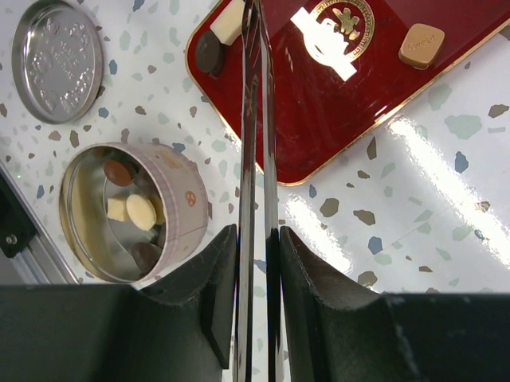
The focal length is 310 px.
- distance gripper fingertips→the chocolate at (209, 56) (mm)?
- approx. 193 millimetres
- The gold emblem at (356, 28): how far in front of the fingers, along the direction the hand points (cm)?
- approx. 17.8 centimetres
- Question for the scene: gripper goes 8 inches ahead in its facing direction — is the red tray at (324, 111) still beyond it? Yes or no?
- no
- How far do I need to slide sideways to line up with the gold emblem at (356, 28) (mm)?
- 77 millimetres right
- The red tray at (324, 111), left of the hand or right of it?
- right
